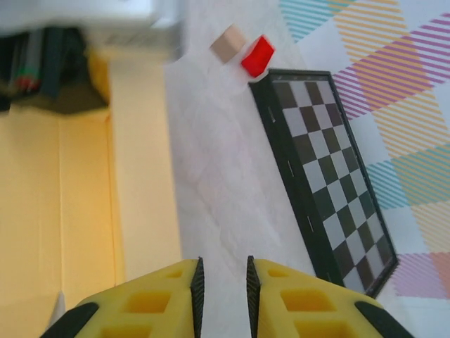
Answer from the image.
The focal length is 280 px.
Hey, how wide's the red block at (x=258, y=55)? In cm, please. Digits only.
Answer: 3.5
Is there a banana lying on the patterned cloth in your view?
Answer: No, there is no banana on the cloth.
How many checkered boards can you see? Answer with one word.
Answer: One
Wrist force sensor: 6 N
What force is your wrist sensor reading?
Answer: 6 N
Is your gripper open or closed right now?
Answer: It is open.
